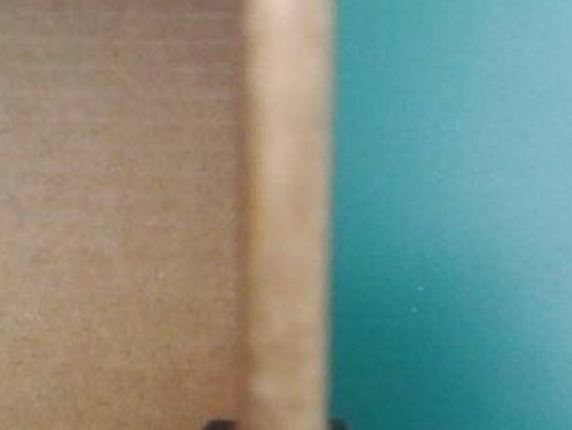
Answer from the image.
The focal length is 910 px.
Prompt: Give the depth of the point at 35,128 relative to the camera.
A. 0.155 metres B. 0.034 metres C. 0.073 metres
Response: A

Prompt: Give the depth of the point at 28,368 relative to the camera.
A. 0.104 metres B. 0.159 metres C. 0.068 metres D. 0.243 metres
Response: B

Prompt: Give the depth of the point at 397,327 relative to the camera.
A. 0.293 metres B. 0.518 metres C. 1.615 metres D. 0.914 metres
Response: A

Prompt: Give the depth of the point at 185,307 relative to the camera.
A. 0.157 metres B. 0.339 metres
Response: A

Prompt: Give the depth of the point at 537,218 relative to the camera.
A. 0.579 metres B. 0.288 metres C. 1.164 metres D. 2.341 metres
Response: B

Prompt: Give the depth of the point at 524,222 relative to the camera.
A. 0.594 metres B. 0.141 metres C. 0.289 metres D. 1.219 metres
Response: C

